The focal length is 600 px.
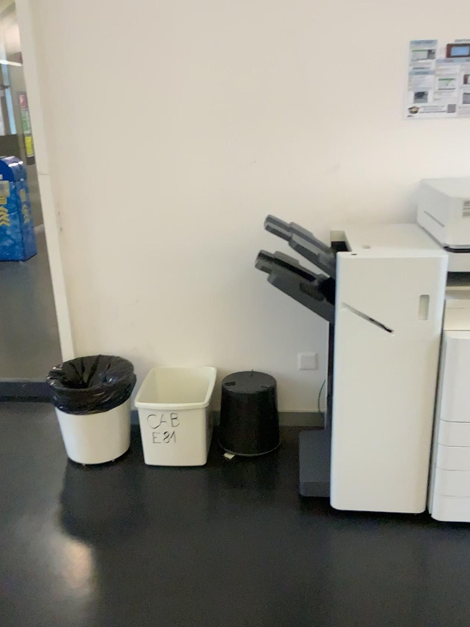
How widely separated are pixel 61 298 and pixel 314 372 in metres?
1.25

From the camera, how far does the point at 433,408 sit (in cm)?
208

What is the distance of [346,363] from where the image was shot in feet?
6.75

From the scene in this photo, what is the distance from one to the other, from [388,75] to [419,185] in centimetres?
48

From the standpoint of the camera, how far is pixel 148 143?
8.43 feet

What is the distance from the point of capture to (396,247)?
202 cm

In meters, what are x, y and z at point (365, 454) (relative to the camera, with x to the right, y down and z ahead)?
(0.47, 0.51, 2.16)

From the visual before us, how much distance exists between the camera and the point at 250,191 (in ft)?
8.55

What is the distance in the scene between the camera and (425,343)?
2.01 meters

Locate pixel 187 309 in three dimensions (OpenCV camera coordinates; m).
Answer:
(-0.22, -0.02, 2.81)

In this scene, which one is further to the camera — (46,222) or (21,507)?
(46,222)

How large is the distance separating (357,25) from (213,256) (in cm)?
110

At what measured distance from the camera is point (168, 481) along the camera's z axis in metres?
2.52

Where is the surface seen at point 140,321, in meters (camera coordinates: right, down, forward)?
(-0.45, 0.04, 2.85)

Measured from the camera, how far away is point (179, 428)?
2.56m

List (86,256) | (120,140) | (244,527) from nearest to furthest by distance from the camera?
(244,527)
(120,140)
(86,256)

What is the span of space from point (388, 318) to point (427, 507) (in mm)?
753

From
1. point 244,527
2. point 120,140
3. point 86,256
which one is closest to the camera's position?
point 244,527

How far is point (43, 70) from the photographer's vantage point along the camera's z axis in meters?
2.49

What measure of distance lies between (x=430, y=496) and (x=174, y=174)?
166cm

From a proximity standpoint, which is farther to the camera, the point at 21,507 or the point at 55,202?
the point at 55,202

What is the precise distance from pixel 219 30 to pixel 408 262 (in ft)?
4.08

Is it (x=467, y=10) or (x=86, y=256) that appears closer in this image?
(x=467, y=10)
